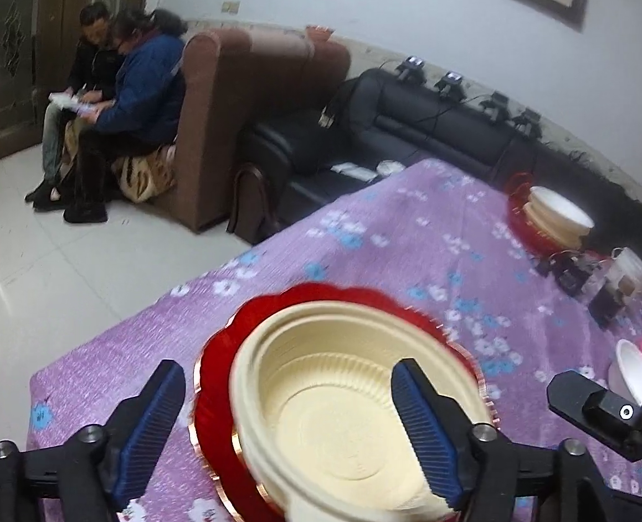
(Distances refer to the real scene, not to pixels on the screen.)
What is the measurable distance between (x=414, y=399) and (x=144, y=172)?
5.464ft

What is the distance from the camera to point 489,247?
1.680 ft

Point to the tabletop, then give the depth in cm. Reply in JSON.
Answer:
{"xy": [360, 242], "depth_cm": 40.0}

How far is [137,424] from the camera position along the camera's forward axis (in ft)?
0.235

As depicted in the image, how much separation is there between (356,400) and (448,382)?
6.1cm

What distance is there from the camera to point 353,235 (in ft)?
1.334

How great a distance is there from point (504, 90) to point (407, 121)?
1.909ft

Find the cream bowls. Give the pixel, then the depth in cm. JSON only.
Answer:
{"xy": [349, 420], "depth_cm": 19.6}

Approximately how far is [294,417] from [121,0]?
3.391 metres

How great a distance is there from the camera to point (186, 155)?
132.6cm

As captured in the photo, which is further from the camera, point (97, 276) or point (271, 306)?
point (97, 276)

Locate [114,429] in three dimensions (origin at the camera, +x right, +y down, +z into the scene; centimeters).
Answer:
(-5.2, 4.3, 6.7)

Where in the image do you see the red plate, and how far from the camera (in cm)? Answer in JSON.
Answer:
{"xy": [216, 387], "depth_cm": 18.2}

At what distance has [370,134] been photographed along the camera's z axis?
155.6 cm

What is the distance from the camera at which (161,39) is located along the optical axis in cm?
110.8

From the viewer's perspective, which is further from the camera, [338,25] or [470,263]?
[338,25]

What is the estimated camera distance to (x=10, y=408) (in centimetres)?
65.4

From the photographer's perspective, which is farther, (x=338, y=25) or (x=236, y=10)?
(x=236, y=10)

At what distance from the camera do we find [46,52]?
1.625 metres

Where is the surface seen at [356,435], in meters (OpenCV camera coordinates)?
(0.023, 0.105, 0.188)
